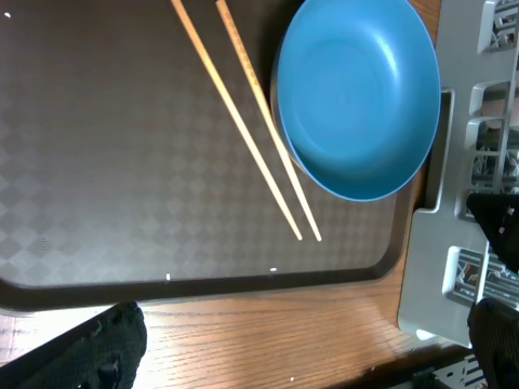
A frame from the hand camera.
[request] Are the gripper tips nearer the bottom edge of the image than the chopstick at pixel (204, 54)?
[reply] Yes.
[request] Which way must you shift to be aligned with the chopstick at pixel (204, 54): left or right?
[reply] Left.
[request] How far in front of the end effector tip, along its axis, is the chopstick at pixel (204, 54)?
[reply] 23.8 centimetres.
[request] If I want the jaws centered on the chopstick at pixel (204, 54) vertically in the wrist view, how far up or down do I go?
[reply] Up 5.0 centimetres.
